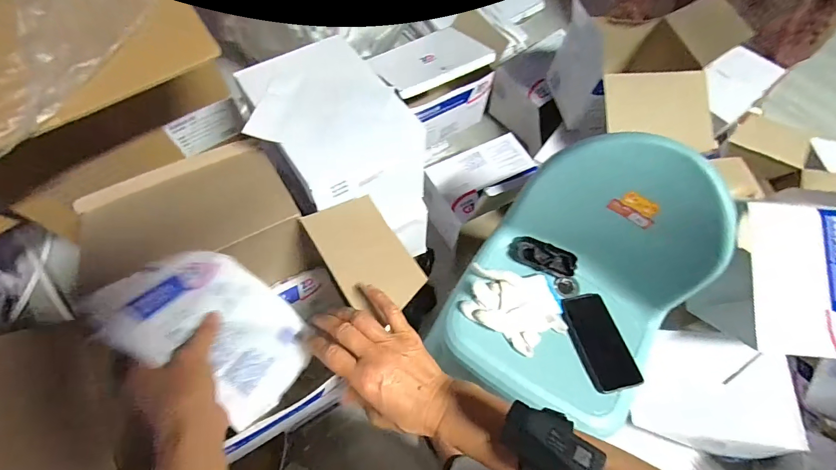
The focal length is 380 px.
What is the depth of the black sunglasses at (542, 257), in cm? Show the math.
Edges: (509, 245), (577, 268)
Actual size ~ 13.3 cm
Apparent size = sqrt((577 - 509)**2 + (268 - 245)**2) = 72 px
Distance from the camera = focal length * actual size / apparent size = 380 * 13.3 / 72 = 70.2 cm
